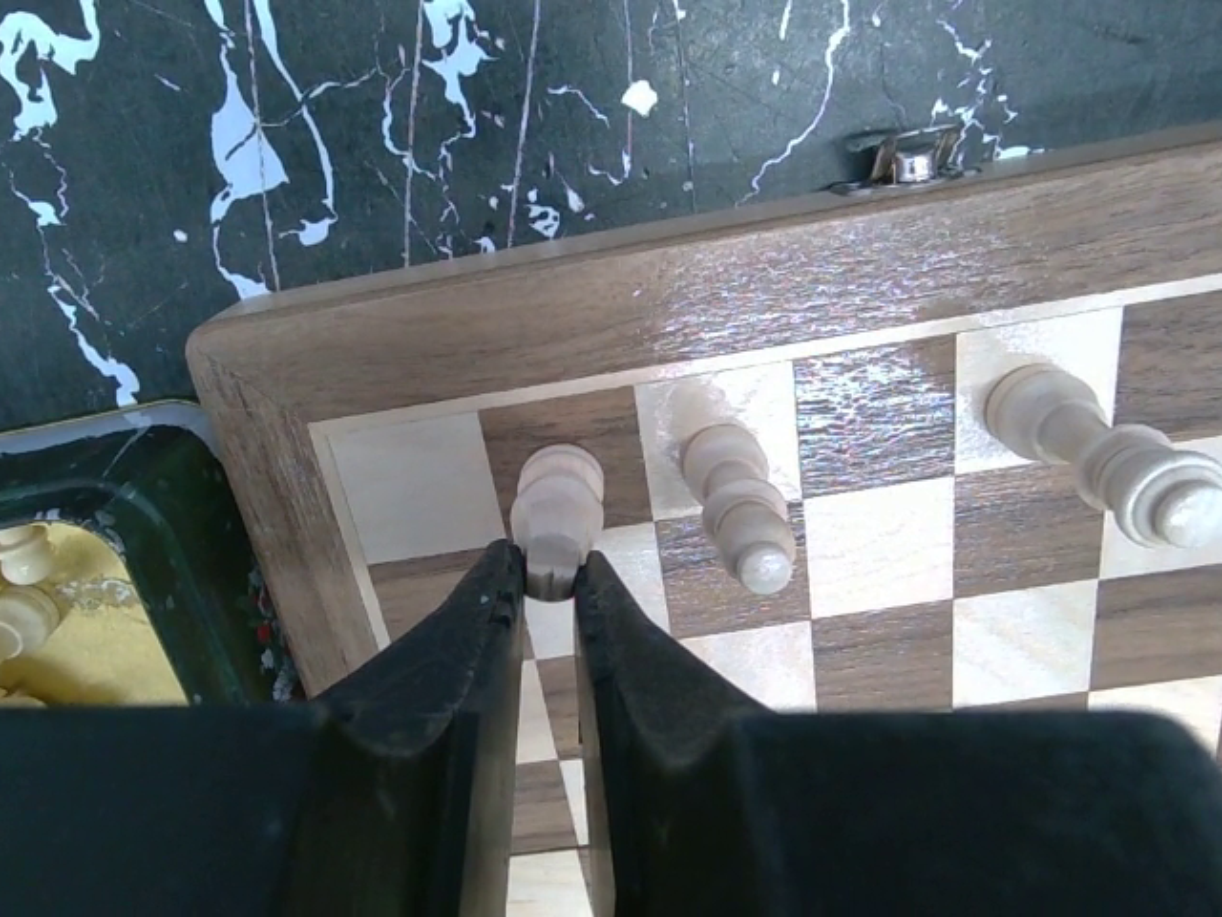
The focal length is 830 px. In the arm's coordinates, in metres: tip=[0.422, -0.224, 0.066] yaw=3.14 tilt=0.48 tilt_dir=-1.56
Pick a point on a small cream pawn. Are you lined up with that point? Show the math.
Small cream pawn: pixel (25, 554)
Going straight down, the gripper lands at: (546, 564)
Error right in the image ~ -0.113 m
Error up in the image ~ -0.012 m
Image right, in the arm's axes = (cos(yaw), sin(yaw)) = (cos(3.14), sin(3.14)) = (-1.000, 0.002)
Image up, in the arm's axes = (-sin(yaw), cos(yaw)) = (-0.002, -1.000)
Move = error right * image right + error up * image up = -0.113 * (-1.000, 0.002) + (-0.012) * (-0.002, -1.000) = (0.113, 0.012) m
Goal = tip + move = (0.422, -0.224) + (0.113, 0.012) = (0.535, -0.212) m
Distance to move = sqrt(0.113**2 + 0.012**2) = 0.114 m
Lined up (within 0.02 m)? 0.114 >= 0.02, so no
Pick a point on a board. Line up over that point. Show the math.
Board: pixel (976, 597)
Going straight down, the gripper lands at: (546, 564)
Error right in the image ~ 0.091 m
Error up in the image ~ -0.020 m
Image right, in the arm's axes = (cos(yaw), sin(yaw)) = (cos(3.14), sin(3.14)) = (-1.000, 0.002)
Image up, in the arm's axes = (-sin(yaw), cos(yaw)) = (-0.002, -1.000)
Move = error right * image right + error up * image up = 0.091 * (-1.000, 0.002) + (-0.020) * (-0.002, -1.000) = (-0.091, 0.020) m
Goal = tip + move = (0.422, -0.224) + (-0.091, 0.020) = (0.331, -0.204) m
Distance to move = sqrt((-0.091)**2 + 0.020**2) = 0.093 m
Lined up already (within 0.02 m)? 0.093 >= 0.02, so no
